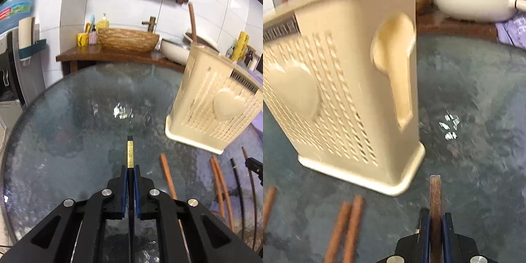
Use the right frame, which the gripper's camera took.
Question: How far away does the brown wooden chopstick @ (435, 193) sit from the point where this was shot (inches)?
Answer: Somewhere near 4.8in.

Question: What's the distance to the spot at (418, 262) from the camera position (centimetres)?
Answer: Estimated at 7.5cm.

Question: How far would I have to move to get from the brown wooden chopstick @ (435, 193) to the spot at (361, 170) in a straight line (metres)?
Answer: Around 0.078m, point to point.

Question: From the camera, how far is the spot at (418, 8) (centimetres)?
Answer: I'd estimate 67.3cm.

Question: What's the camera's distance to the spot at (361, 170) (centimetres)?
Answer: Somewhere near 17.9cm.

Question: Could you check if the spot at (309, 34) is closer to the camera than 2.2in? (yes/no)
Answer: No

